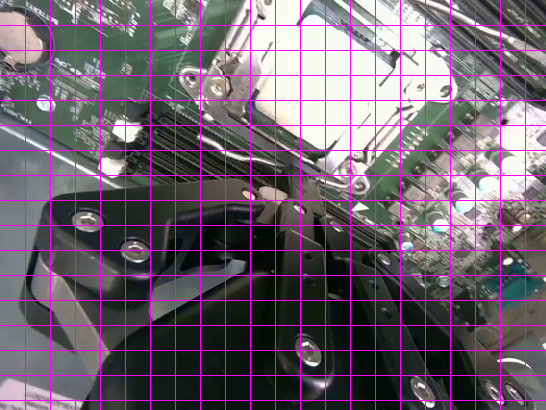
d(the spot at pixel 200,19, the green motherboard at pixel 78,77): 63 millimetres.
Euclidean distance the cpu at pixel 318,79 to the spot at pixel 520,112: 93 millimetres.
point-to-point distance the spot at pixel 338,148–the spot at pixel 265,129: 34 millimetres.
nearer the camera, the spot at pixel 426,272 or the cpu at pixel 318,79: The cpu at pixel 318,79.
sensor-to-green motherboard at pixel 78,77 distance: 150 millimetres.
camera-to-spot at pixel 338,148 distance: 154 millimetres.
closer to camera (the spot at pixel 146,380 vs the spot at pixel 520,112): The spot at pixel 146,380.
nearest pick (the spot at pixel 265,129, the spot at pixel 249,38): The spot at pixel 249,38.
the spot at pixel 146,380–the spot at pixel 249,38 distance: 123 millimetres.
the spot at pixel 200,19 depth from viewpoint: 135 millimetres.
